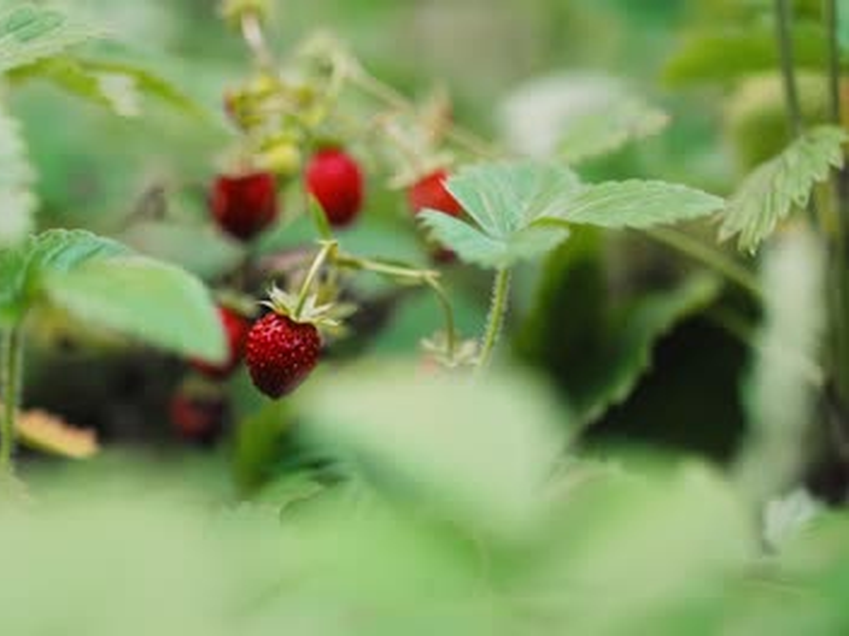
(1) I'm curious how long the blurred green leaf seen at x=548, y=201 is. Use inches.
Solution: 2.1 in
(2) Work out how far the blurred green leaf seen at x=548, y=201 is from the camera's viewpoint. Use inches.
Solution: 15.2 in
